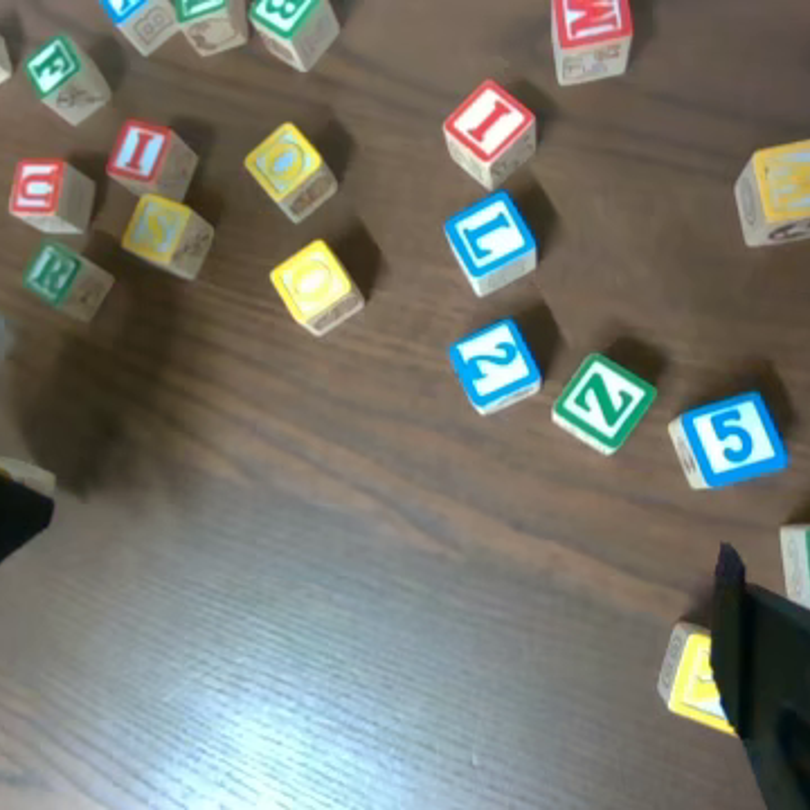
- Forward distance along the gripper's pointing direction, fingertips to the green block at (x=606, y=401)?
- roughly 7.6 inches
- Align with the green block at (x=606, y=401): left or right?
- right
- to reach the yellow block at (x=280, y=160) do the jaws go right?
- nope
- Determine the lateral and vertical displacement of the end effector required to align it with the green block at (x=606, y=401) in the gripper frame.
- 4.4 inches to the right, then 1.9 inches down
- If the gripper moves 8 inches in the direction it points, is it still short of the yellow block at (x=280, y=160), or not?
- yep
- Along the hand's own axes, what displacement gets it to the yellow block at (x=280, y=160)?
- 0.8 inches to the left, then 1.2 inches up, then 11.4 inches forward
